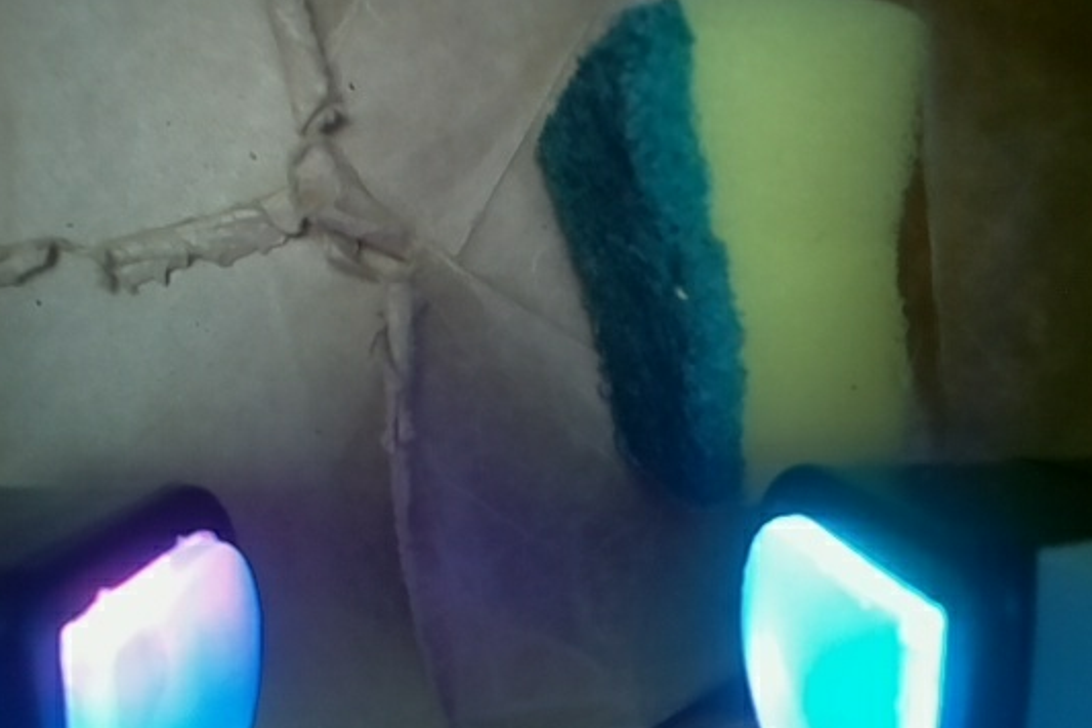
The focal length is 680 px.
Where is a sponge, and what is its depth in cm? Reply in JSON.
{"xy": [726, 150], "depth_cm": 6.2}
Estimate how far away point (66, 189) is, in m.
0.077
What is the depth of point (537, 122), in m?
0.091
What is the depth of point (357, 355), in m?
0.087
